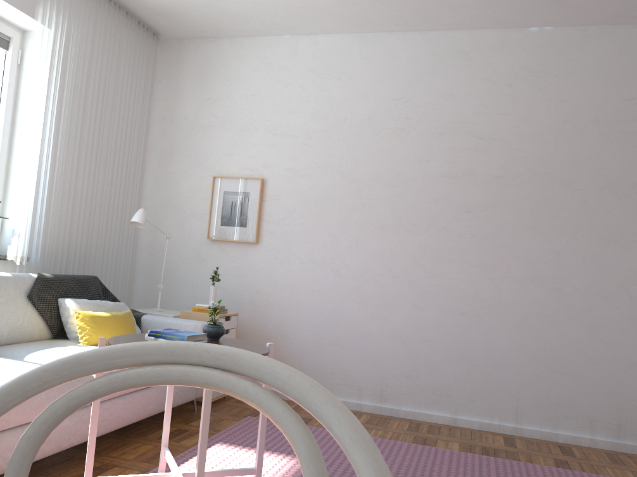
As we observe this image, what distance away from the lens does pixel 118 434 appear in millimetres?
3120

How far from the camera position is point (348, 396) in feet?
13.8

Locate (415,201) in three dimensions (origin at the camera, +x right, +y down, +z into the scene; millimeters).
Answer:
(728, -277, 4206)

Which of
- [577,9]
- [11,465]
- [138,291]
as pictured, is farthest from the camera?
[138,291]

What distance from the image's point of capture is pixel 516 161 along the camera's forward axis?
159 inches

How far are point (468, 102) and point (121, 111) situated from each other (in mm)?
2649

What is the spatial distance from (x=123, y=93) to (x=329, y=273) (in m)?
2.14

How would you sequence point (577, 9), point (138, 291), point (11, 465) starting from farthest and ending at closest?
1. point (138, 291)
2. point (577, 9)
3. point (11, 465)

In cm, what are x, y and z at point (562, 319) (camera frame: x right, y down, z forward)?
(169, 56, 386)

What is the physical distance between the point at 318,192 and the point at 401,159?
0.69m

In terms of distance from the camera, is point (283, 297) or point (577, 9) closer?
point (577, 9)

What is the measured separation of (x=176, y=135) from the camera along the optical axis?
4.81m

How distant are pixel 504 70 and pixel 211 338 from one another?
3.02m

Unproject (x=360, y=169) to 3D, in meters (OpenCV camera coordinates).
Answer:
(0.33, -0.53, 4.35)

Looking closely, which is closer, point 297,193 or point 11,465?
point 11,465

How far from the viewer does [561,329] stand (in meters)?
3.86

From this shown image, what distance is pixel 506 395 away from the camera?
154 inches

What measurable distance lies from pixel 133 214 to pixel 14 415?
103 inches

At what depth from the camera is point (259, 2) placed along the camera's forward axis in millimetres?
4084

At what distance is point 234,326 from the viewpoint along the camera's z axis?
166 inches

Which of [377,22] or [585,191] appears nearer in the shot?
[585,191]

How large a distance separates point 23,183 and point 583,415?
13.0 feet

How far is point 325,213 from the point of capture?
439cm
